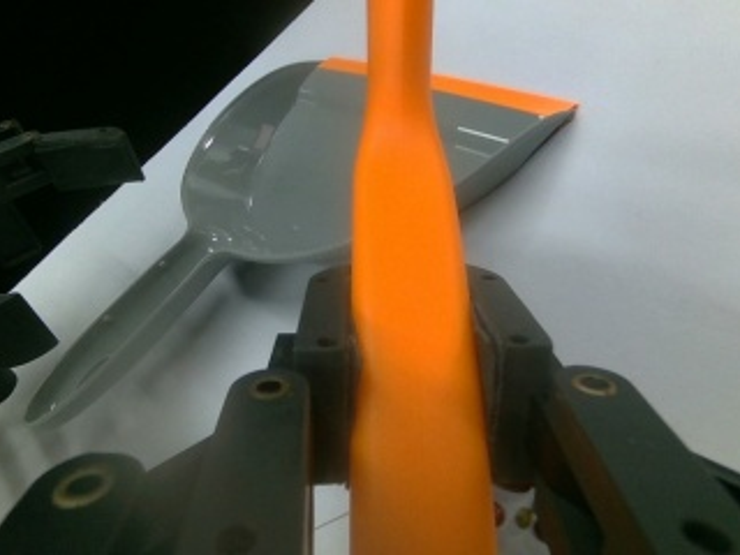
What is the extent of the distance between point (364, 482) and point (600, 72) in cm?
22.6

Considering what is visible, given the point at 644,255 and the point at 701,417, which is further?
the point at 644,255

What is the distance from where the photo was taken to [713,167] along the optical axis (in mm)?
182

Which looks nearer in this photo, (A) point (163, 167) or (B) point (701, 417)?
(B) point (701, 417)

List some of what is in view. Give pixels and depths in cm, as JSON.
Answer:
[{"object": "hand brush", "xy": [412, 290], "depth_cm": 8.1}]

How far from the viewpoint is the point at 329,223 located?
9.68 inches

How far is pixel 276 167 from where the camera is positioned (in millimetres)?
290

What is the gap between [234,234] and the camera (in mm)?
240

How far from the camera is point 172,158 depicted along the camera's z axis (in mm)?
354

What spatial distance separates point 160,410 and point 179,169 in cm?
18.0

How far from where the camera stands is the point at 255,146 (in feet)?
0.990

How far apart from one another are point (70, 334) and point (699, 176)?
32.2 centimetres

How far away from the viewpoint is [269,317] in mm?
231

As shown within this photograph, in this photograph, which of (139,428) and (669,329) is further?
(139,428)

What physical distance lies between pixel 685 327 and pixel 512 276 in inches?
2.28

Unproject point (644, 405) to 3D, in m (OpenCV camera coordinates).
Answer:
(0.035, 0.016, 0.064)

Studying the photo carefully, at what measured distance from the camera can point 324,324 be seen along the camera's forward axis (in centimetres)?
8.2

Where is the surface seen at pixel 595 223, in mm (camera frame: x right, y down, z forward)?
(84, -20, 189)
